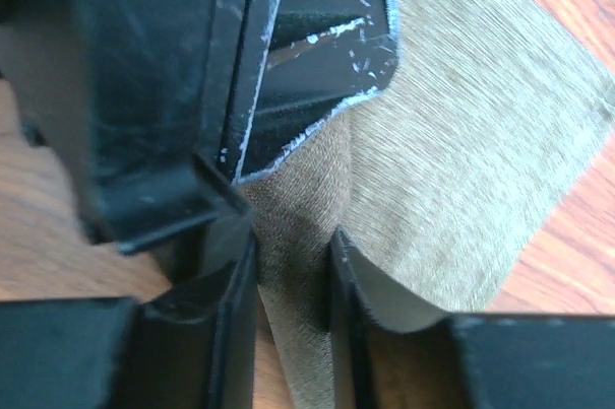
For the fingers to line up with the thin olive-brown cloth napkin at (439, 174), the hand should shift 2.3 inches right.
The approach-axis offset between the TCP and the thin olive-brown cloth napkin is 1.0 inches.
